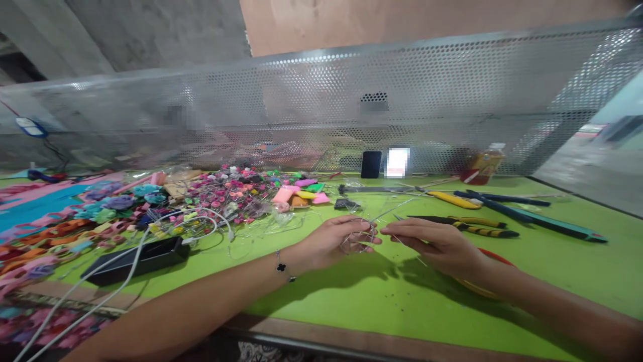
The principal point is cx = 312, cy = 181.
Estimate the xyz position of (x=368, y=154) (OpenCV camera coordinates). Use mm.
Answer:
(219, -143, 621)

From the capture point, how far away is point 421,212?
43.1 cm

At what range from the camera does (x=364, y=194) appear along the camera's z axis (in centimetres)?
54.3

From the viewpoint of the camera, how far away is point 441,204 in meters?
0.464

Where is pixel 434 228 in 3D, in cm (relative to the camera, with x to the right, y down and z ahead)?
(16.5, 8.6, 21.5)

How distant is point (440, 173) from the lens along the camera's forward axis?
66.8cm

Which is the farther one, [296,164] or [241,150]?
[241,150]

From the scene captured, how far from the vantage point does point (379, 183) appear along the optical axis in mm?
620

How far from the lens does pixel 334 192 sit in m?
0.556

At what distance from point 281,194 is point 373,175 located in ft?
1.260

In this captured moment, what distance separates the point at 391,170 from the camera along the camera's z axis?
0.630m

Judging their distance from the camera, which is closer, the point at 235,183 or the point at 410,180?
the point at 235,183

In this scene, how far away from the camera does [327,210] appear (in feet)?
1.519

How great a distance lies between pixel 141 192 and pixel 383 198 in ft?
2.590

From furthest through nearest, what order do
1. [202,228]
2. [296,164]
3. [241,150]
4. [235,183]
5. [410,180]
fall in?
[241,150], [296,164], [410,180], [235,183], [202,228]

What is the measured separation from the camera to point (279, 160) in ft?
2.813

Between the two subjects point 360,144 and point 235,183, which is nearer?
point 235,183

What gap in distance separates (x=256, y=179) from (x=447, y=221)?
554 millimetres

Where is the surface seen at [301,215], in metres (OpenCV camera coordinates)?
(-0.032, 0.129, 0.449)

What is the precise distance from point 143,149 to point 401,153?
1.802 meters

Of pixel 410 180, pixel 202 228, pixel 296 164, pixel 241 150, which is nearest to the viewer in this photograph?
pixel 202 228

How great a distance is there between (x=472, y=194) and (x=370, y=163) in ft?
1.102

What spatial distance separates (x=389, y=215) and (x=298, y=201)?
262 millimetres
